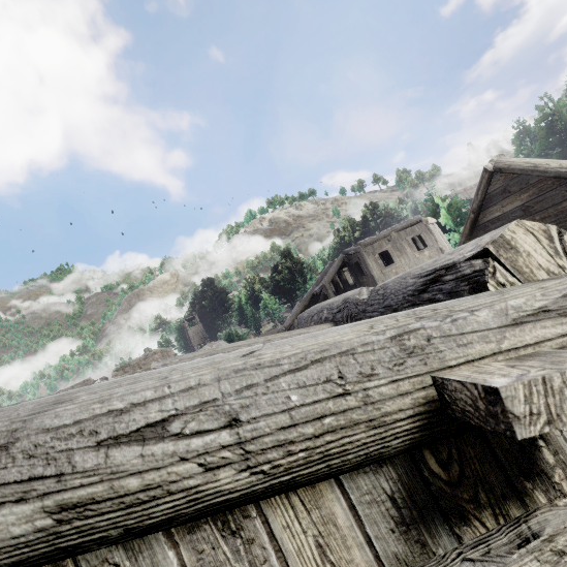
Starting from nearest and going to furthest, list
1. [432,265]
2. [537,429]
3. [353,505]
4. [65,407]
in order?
[537,429]
[65,407]
[353,505]
[432,265]

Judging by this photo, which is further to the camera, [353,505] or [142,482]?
[353,505]

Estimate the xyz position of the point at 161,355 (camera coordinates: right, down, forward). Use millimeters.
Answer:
(-11260, 6677, 30192)

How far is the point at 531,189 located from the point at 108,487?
10786mm

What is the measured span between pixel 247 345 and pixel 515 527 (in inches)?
93.7

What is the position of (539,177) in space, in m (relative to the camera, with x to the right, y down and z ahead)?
(6.34, -2.63, 8.34)

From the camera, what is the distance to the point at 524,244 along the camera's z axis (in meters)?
1.34

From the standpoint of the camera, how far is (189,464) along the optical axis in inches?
33.1

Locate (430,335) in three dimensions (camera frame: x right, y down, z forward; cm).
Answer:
(45, 16, 104)

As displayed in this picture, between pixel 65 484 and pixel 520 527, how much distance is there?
4.04ft

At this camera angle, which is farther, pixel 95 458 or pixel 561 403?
pixel 95 458

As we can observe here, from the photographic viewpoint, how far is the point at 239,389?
3.04ft

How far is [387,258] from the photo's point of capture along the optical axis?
22.1 m

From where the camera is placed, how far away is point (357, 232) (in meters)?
75.6

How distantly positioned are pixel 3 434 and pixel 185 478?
0.49 meters

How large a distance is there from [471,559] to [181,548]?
784 millimetres

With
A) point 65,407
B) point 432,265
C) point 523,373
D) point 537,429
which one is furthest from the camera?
point 432,265

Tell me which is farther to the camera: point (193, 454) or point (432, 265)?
point (432, 265)

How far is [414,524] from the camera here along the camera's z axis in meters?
0.97

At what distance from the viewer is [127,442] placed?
33.2 inches

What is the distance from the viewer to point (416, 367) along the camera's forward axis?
3.23 ft

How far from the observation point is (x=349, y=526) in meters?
0.96

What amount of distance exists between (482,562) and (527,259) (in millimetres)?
1029
